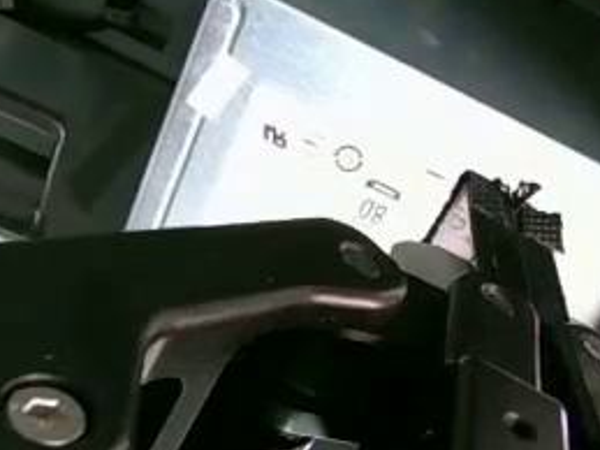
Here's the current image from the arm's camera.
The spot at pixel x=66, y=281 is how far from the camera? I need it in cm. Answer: 9.0 cm
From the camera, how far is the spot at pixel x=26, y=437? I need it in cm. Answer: 7.1 cm
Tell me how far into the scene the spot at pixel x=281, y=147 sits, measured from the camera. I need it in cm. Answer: 21.3 cm
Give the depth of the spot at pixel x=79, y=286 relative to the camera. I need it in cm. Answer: 9.0 cm
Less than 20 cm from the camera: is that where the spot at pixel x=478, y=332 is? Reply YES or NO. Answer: YES
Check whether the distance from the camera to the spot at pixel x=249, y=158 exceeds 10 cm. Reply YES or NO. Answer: YES
